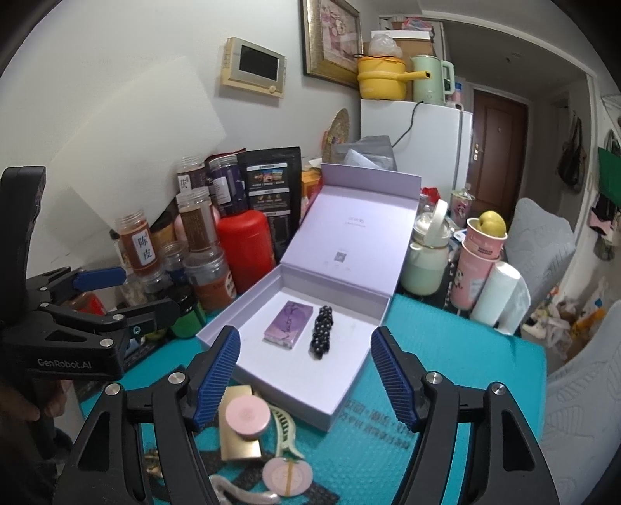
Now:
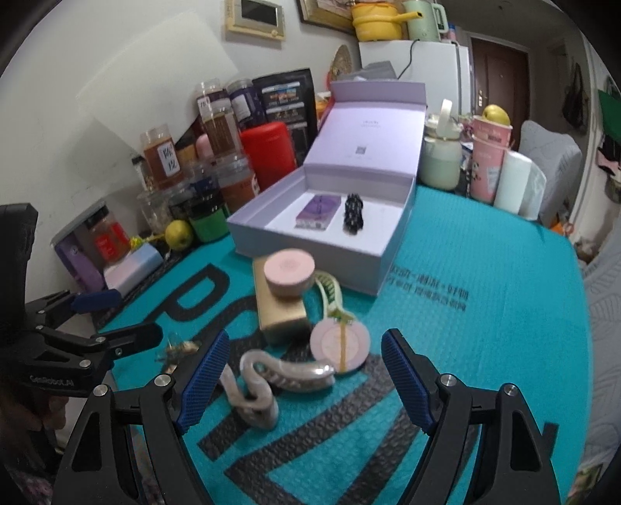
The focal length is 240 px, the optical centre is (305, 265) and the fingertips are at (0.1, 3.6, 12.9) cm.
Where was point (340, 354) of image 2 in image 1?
[286, 485]
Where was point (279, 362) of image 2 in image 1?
[236, 488]
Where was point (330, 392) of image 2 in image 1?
out of view
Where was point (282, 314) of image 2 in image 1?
[239, 451]
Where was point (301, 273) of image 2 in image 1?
[257, 424]
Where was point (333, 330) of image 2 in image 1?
[282, 467]
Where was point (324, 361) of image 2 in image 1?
[272, 489]
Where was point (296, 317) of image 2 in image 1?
[251, 456]
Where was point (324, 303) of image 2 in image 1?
[278, 437]
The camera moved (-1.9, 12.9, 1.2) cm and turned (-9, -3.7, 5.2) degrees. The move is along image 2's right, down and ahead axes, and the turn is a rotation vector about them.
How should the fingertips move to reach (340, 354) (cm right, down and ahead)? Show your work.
Same point in image 1: (286, 485)
Lens distortion: too large to triangulate
Estimated depth ≈ 20.2 cm
Right of the camera ≈ 3.1 cm
Down from the camera ≈ 8.0 cm
Offset = (right, down, depth) - fingertips = (3.1, 8.0, 20.2) - (0.1, 3.6, 12.9) = (3.0, 4.4, 7.3) cm
Would closing now pinch that exact spot? no
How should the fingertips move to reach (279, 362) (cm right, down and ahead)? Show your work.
Same point in image 1: (236, 488)
Lens distortion: too large to triangulate
Estimated depth ≈ 18.4 cm
Right of the camera ≈ -2.1 cm
Down from the camera ≈ 8.0 cm
Offset = (right, down, depth) - fingertips = (-2.1, 8.0, 18.4) - (0.1, 3.6, 12.9) = (-2.2, 4.4, 5.5) cm
Would closing now pinch that exact spot? no
